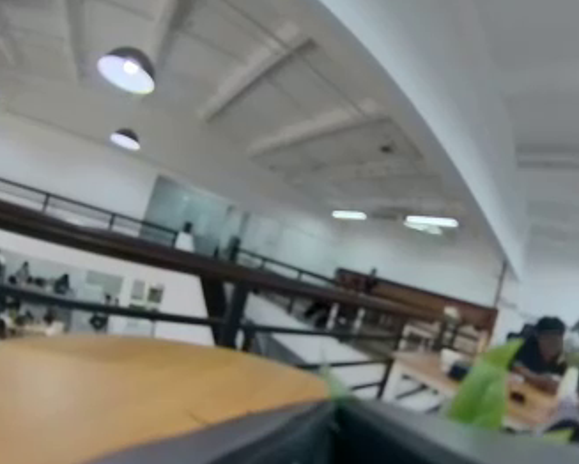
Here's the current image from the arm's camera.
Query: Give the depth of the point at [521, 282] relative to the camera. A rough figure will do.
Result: Around 4.27m.
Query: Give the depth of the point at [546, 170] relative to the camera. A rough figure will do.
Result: Around 2.83m.
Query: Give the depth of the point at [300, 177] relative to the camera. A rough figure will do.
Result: Around 7.20m.
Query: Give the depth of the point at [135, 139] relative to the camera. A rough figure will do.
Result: Around 4.49m.
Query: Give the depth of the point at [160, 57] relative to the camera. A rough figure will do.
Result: Around 4.07m.
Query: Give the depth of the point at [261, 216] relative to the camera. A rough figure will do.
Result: Around 7.59m.
